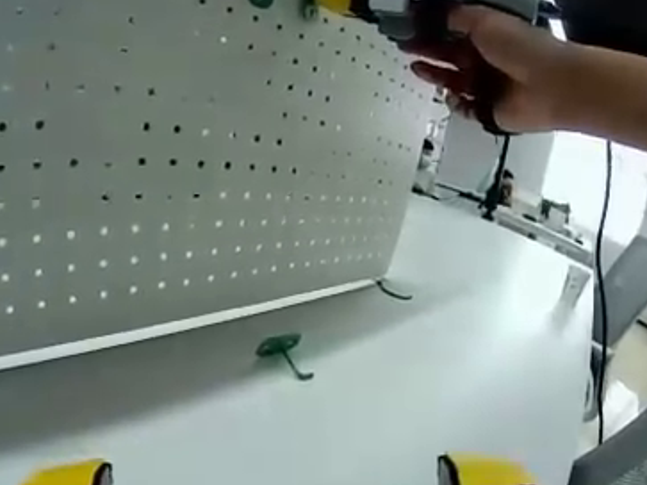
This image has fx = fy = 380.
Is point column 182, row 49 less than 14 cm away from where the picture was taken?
No
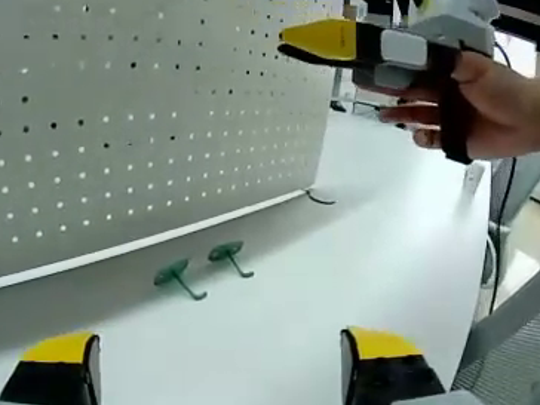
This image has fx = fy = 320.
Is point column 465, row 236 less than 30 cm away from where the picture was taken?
No
